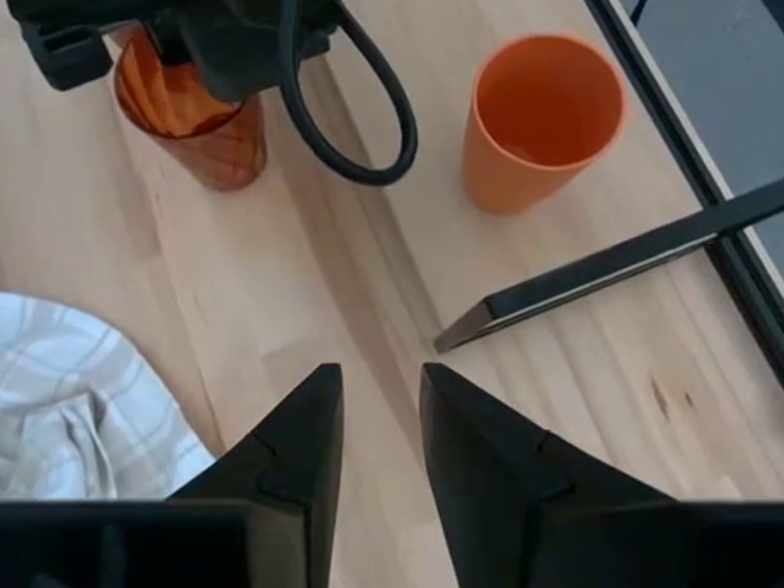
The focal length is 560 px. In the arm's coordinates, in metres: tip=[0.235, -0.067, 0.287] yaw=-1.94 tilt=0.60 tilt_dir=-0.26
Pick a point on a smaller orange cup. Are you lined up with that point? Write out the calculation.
Smaller orange cup: at (547, 106)
Going straight down, the gripper lands at: (381, 416)
Gap right in the picture ≈ 0.103 m
Gap up in the picture ≈ 0.182 m
Picture right, in the arm's axes = (cos(yaw), sin(yaw)) = (cos(-1.94), sin(-1.94)) = (-0.361, -0.933)
Picture up, in the arm's axes = (-sin(yaw), cos(yaw)) = (0.933, -0.361)
Move = gap right × picture right + gap up × picture up = 0.103 × (-0.361, -0.933) + 0.182 × (0.933, -0.361) = (0.133, -0.162) m
Goal = tip + move = (0.235, -0.067) + (0.133, -0.162) = (0.368, -0.229) m
Distance to move = √(0.133² + (-0.162)²) = 0.210 m
Lined up (within 0.02 m)? 0.210 ≥ 0.02, so no
